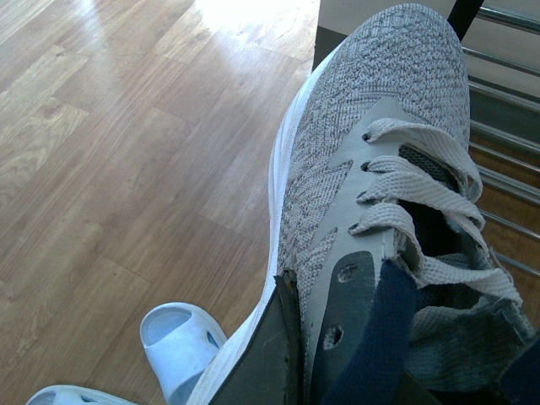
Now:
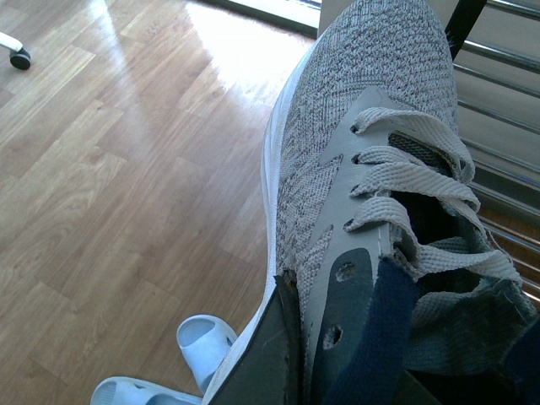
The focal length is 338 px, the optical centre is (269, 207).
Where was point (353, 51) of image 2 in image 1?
moved
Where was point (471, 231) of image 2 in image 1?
on the gripper
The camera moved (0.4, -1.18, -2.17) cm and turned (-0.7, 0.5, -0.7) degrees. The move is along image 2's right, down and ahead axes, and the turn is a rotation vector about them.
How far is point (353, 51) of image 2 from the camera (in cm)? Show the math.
Match in image 1: it moved, so can't triangulate
Estimated depth ≈ 13.4 cm
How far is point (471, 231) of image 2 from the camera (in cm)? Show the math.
Match in image 1: it moves with the camera, so can't triangulate
Estimated depth ≈ 9.5 cm
